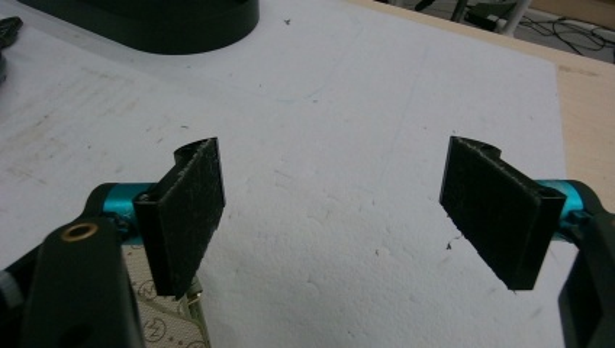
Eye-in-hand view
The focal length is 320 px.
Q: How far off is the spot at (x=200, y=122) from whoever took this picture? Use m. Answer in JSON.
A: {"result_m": 0.231}
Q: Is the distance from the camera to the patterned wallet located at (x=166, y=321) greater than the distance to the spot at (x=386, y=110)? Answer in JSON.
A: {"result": false}
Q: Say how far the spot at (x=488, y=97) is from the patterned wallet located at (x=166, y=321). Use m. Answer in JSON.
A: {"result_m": 0.294}
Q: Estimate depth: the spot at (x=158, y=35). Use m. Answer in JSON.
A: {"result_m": 0.269}
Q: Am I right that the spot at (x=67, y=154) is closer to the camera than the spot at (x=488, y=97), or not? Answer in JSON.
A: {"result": true}
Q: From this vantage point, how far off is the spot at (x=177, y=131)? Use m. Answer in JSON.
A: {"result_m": 0.224}
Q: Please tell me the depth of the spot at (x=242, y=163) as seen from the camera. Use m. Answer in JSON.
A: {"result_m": 0.210}
